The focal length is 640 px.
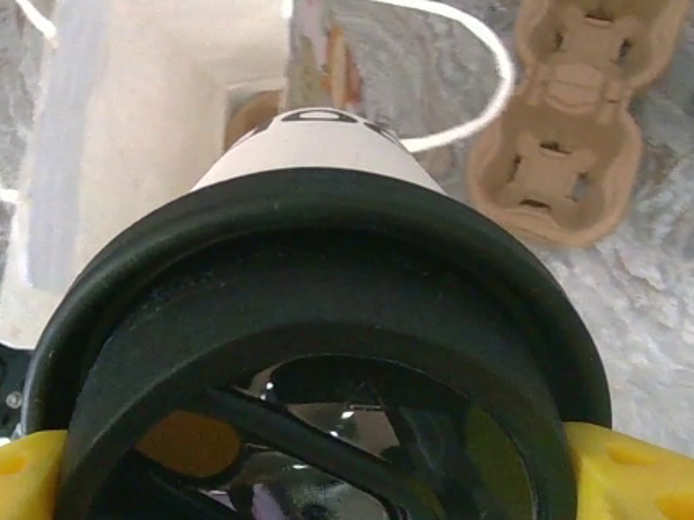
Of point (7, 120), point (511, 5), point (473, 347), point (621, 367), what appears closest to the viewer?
point (473, 347)

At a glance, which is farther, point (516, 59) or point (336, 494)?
point (516, 59)

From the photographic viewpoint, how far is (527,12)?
17.69 inches

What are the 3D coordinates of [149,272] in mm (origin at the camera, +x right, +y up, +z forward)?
(-26, -2, 82)

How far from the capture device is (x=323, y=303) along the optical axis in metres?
0.071

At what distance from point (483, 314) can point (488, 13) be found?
49.2 centimetres

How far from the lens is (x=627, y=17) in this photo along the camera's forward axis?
0.475 metres

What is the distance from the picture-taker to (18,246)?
0.864ft

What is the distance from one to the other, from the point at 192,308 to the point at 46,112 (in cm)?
24.2

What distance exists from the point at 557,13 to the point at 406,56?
0.120 meters

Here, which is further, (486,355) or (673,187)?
(673,187)

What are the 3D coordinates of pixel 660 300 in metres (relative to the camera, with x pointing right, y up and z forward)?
(0.216, -0.027, 0.457)

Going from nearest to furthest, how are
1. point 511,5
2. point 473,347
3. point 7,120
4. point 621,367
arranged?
point 473,347
point 621,367
point 511,5
point 7,120

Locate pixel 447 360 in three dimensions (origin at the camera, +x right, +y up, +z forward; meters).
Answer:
(0.011, -0.011, 0.072)

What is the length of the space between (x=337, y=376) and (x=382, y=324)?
0.012 metres

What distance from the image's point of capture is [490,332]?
3.11 inches

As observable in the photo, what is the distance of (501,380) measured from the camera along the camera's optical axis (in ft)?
0.240

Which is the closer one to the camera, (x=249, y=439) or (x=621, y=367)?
(x=249, y=439)

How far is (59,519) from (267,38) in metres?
0.371

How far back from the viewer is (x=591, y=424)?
9.6 cm

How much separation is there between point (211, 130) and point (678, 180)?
339mm

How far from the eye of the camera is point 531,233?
0.426m

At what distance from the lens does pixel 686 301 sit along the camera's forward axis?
453mm
